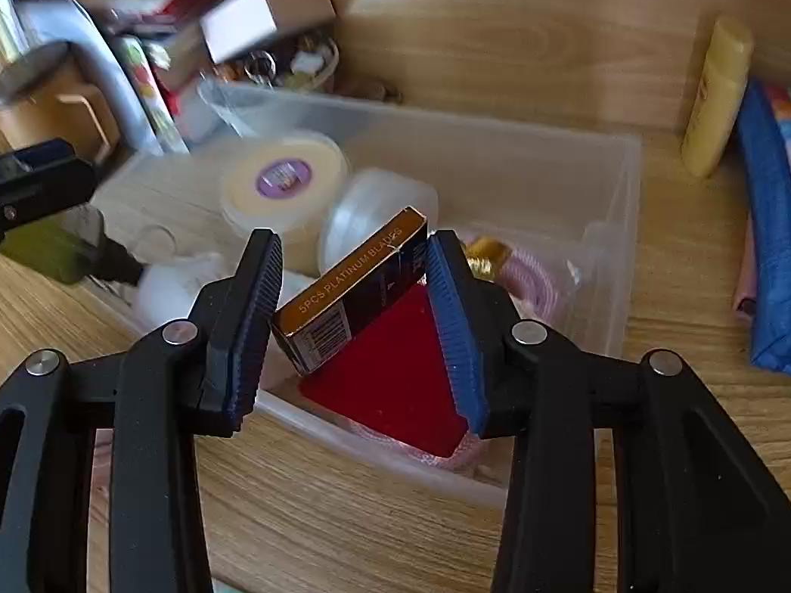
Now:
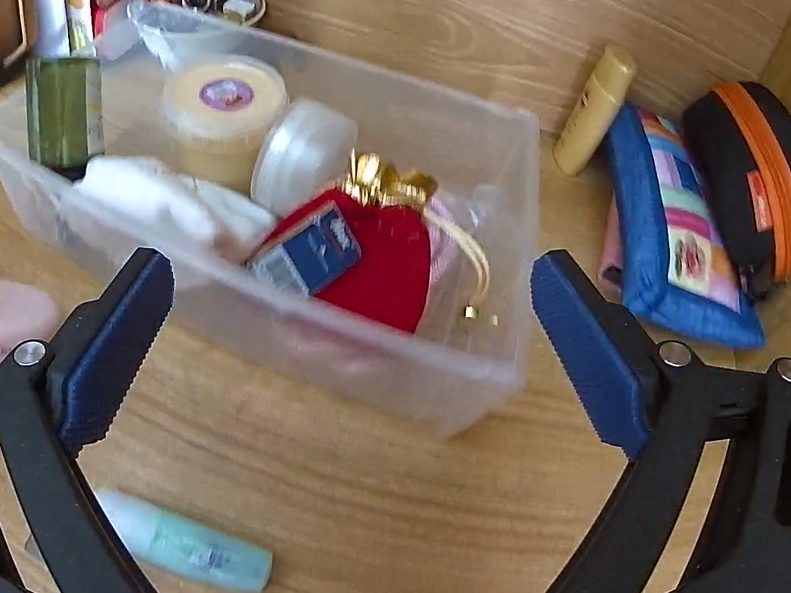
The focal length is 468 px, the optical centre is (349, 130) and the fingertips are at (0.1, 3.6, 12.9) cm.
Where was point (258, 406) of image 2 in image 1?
[334, 495]
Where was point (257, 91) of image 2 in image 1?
[315, 168]
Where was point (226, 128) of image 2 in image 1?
[284, 217]
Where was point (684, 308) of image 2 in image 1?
out of view
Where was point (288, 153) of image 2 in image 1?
[350, 234]
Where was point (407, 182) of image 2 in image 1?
[473, 255]
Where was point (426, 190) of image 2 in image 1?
[494, 261]
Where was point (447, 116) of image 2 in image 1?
[537, 153]
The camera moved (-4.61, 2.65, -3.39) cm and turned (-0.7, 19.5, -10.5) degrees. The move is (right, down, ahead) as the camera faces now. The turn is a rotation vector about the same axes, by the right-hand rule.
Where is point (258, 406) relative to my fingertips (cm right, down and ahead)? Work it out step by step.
Same point in image 1: (334, 495)
Lens distortion: large, but it mostly cancels out here
Without the rotation = (334, 495) rotated by (0.7, -19.5, 10.5) degrees = (93, 497)
Parallax in x = 93 - 258 = -165 px
Pixels from centre = 93 - 349 = -256 px
Depth = (focal length × move right - pixels from centre × move ahead) / parallax = (468 × (-4.61) - (-256) × (-3.39)) / (-165) = (-2157.48 - 867.84) / (-165) = -3025.32 / (-165) = 18.3 cm
Right of the camera ≈ -4.2 cm
Down from the camera ≈ 12.5 cm
From the fingertips = (right, down, depth) - fingertips = (-4.2, 12.5, 18.3) - (0.1, 3.6, 12.9) = (-4.3, 8.9, 5.4) cm
Between the fingers? no
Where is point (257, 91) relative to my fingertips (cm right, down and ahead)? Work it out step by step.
Same point in image 1: (315, 168)
Lens distortion: small
Without the rotation = (315, 168) rotated by (0.7, -19.5, 10.5) degrees = (138, 142)
Parallax in x = 138 - 257 = -119 px
Pixels from centre = 138 - 349 = -211 px
Depth = (focal length × move right - pixels from centre × move ahead) / parallax = (468 × (-4.61) - (-211) × (-3.39)) / (-119) = (-2157.48 - 715.29) / (-119) = -2872.77 / (-119) = 24.1 cm
Right of the camera = (x - centre x) × depth / focal length = (257 - 349) × 24.1 / 468 = -4.7 cm
Down from the camera = (y - centre y) × depth / focal length = (91 - 130) × 24.1 / 468 = -2.0 cm
From the fingertips = (right, down, depth) - fingertips = (-4.7, -2.0, 24.1) - (0.1, 3.6, 12.9) = (-4.8, -5.6, 11.2) cm
Between the fingers? no
